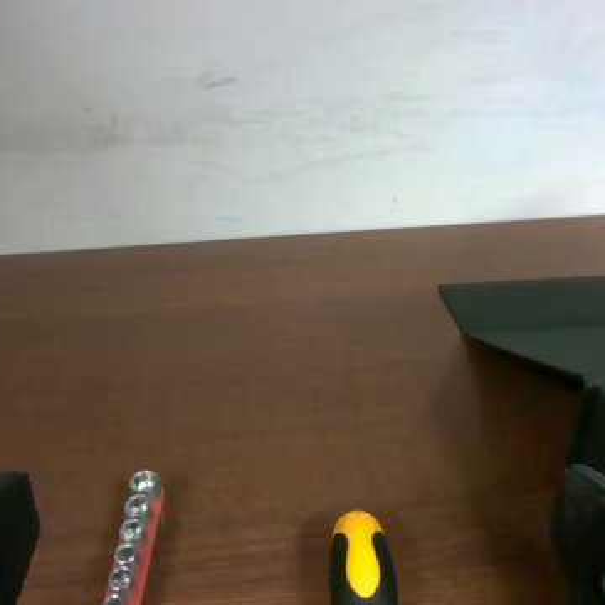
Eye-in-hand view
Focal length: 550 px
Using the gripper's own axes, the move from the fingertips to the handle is three centimetres to the right, thirteen centimetres down and nine centimetres forward.
